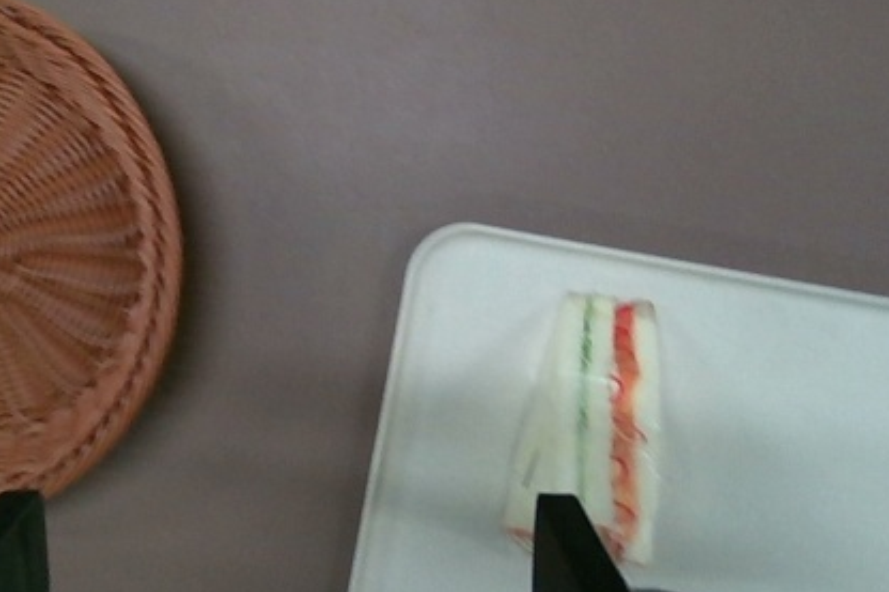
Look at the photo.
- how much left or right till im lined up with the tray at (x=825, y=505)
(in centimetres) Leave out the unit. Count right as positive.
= +26.7
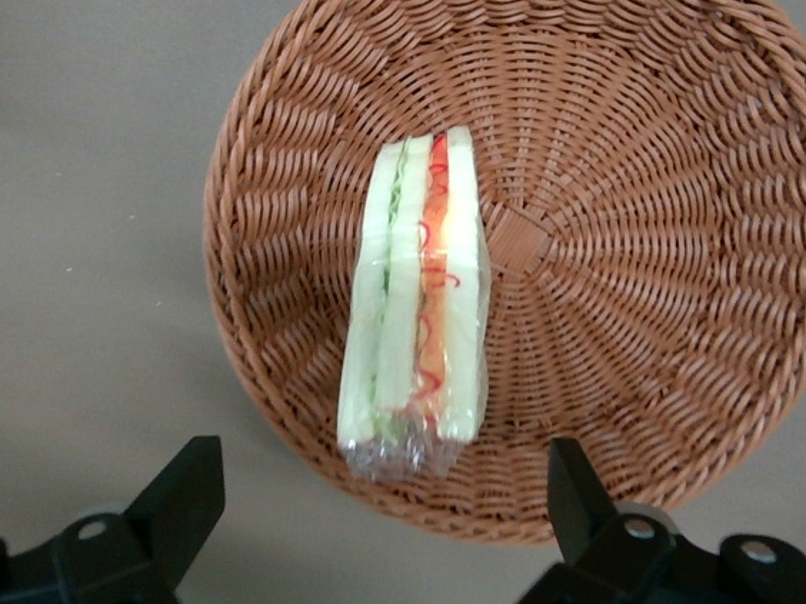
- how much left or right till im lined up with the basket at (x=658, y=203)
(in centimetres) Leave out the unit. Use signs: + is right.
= +12.8
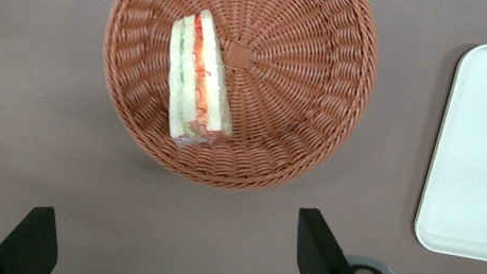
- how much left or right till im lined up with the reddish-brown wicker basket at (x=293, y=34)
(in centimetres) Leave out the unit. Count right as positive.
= +10.9
